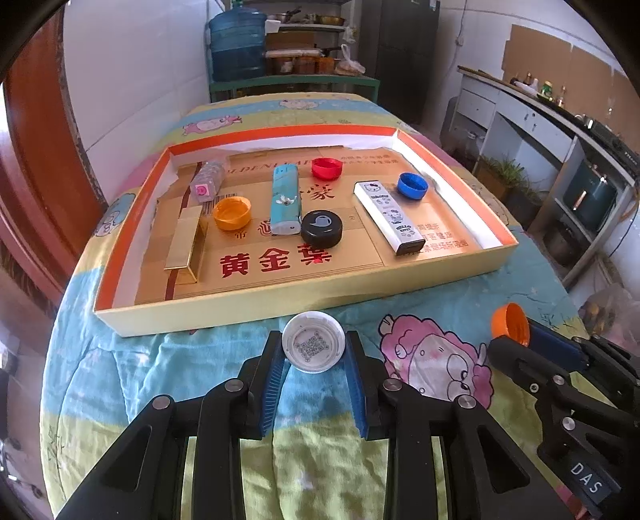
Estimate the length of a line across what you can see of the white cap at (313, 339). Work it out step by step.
True span: about 3.0 cm
Opposite edges: (313, 311), (313, 373)
Apparent span = 373 - 311 = 62 px
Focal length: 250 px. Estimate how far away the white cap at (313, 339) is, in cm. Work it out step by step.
Depth = focal length * true span / apparent span = 250 * 3.0 / 62 = 12.1 cm
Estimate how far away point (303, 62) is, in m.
0.867
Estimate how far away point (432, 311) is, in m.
0.147
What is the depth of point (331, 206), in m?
0.204
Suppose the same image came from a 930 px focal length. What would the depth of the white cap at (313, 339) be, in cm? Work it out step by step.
Depth = focal length * true span / apparent span = 930 * 3.0 / 62 = 45.0 cm
